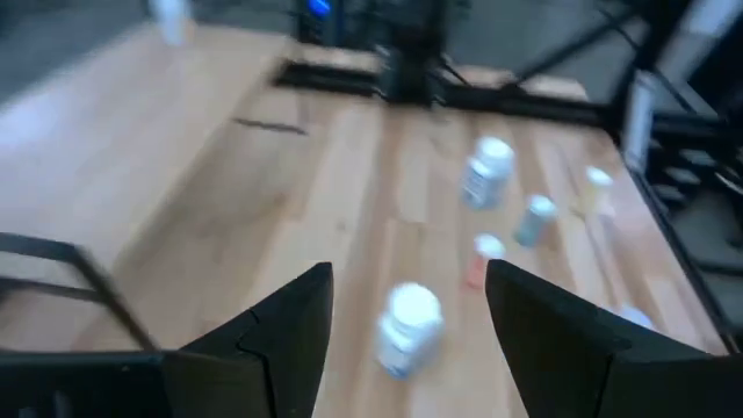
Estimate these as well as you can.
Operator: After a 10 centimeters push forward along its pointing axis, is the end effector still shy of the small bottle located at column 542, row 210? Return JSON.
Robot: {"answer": true}
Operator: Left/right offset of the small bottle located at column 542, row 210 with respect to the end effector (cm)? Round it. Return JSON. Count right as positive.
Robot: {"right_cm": 18}
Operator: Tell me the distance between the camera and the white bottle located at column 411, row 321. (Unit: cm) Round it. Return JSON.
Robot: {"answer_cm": 29}
